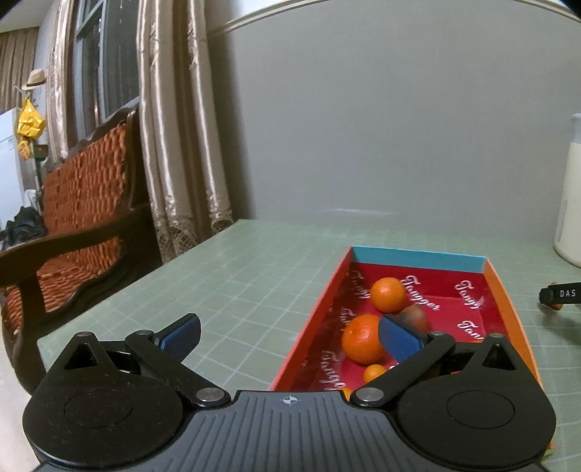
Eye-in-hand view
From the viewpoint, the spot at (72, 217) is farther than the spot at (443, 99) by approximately 55 cm.
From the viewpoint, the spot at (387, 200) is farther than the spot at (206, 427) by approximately 49 cm.
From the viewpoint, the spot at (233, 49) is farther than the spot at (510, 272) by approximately 25 cm.
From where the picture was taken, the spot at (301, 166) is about 60 cm away.
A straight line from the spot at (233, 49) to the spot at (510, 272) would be 77 cm long.
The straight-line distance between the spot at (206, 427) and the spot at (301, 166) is 60 cm.
